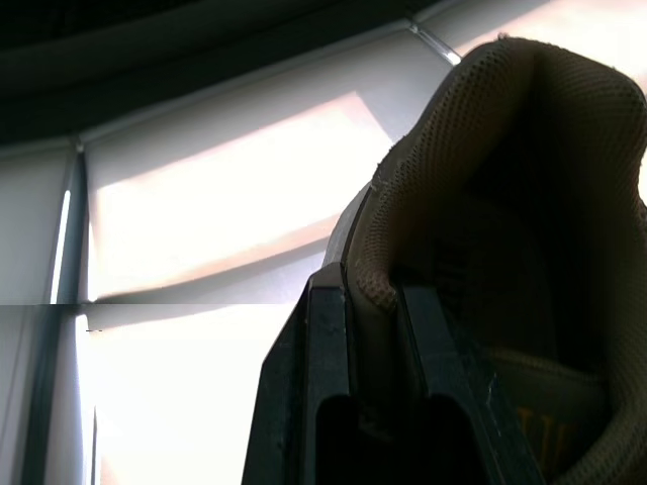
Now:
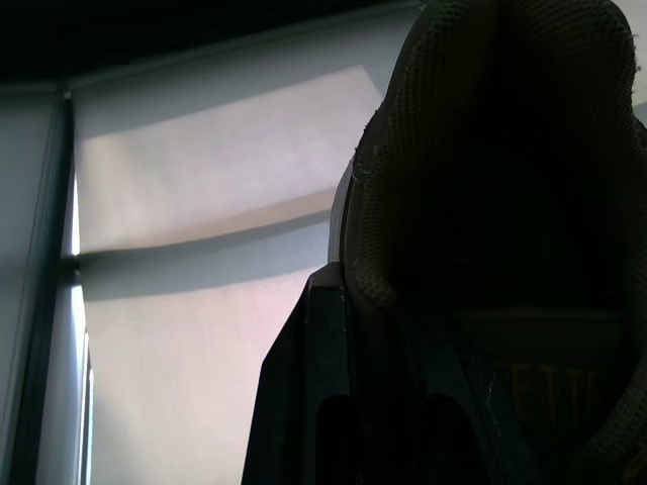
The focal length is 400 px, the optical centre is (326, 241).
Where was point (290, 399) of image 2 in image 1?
on the gripper
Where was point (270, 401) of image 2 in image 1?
on the gripper
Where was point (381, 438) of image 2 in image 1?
on the gripper
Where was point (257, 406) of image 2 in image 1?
on the gripper
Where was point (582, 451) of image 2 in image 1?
on the gripper
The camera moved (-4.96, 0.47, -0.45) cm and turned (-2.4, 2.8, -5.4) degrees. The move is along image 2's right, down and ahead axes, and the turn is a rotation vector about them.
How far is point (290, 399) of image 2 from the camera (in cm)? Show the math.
Same point in image 1: it moves with the camera, so can't triangulate
Depth: about 6.4 cm
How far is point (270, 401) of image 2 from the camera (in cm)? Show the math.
Same point in image 1: it moves with the camera, so can't triangulate
Depth: about 6.3 cm
